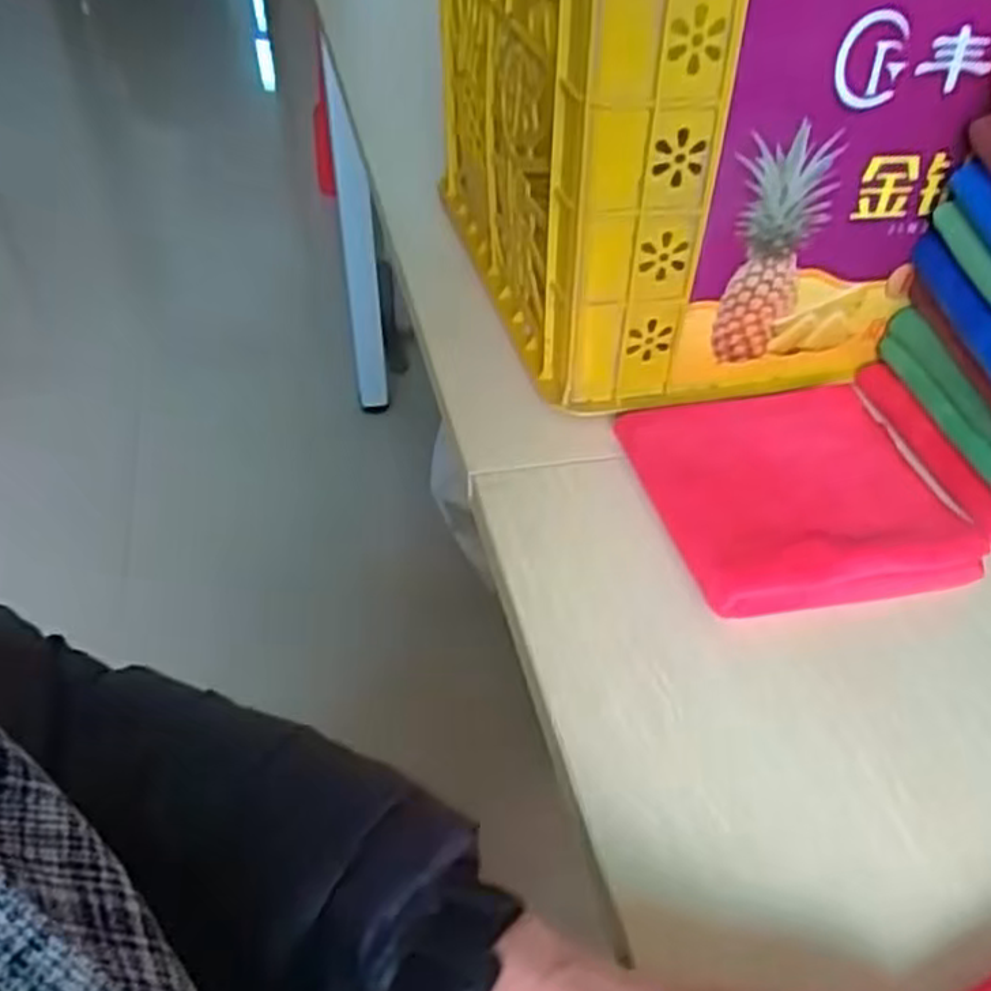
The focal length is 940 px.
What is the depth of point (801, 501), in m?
0.55
